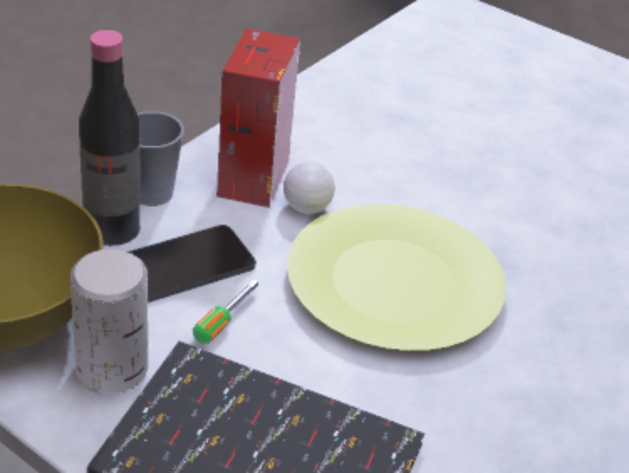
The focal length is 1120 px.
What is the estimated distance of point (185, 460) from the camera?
93.7 cm

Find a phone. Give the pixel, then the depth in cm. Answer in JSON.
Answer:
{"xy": [193, 260], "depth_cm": 113.8}

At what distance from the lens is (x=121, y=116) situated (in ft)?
3.499

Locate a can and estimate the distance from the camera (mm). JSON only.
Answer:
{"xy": [109, 321], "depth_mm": 938}

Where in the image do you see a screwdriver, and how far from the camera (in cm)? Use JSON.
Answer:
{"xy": [220, 317], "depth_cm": 106.2}

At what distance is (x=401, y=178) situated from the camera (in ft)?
4.240

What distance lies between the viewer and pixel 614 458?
3.289 ft

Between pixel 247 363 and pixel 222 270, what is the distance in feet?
0.399

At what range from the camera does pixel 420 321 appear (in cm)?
110.7

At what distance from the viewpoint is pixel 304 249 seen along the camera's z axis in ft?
3.805

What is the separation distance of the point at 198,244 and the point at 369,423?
0.939 ft

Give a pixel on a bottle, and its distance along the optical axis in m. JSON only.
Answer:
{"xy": [109, 145], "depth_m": 1.074}

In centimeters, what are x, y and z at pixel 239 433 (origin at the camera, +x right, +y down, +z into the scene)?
(-6.5, 16.9, 96.5)

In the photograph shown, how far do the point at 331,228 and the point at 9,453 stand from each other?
32.72 inches

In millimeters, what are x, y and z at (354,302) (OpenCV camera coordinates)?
(40, 66, 1119)

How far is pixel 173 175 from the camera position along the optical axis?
119.9 cm

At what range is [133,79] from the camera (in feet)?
8.592
